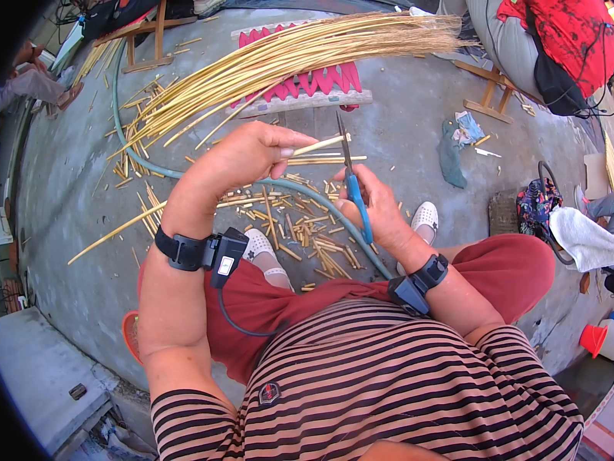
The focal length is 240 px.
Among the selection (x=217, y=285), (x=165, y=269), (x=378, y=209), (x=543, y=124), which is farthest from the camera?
(x=543, y=124)

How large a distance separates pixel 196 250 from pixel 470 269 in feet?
1.42

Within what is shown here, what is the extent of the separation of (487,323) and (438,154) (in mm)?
618

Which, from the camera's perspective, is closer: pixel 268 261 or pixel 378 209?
pixel 378 209

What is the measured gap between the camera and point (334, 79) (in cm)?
39.4

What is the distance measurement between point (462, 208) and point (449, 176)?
0.422ft

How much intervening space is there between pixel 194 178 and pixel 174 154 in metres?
0.65

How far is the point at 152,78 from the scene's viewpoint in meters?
0.69

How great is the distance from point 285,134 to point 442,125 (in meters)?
0.72

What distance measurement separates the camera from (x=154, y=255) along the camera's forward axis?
212 mm

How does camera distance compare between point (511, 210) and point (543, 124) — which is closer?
point (511, 210)

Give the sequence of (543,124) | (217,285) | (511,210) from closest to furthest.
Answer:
1. (217,285)
2. (511,210)
3. (543,124)

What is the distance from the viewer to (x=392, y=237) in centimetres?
29.3

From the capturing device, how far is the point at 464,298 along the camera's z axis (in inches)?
10.71

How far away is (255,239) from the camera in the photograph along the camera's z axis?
2.191ft

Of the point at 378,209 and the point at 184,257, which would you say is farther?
the point at 378,209

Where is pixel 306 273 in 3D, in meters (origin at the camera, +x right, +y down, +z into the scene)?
(-0.002, 0.129, 0.703)

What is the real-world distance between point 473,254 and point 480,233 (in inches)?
18.66

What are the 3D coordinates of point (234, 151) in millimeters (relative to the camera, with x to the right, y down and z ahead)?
(-69, -74, 208)

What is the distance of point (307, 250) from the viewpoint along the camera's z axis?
0.70 m

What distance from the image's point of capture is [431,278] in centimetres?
28.9

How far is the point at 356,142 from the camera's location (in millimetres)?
684

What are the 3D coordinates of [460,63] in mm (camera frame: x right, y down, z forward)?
(619, -713, 649)
